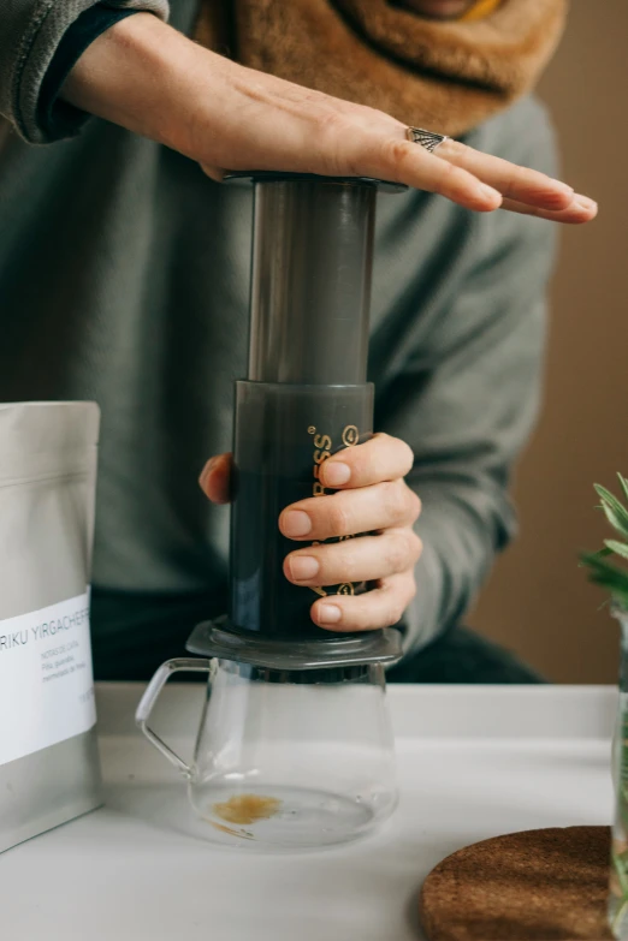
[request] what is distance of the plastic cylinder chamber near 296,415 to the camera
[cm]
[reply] Approximately 71.1 centimetres.
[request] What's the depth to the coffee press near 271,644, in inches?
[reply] Approximately 28.3 inches.
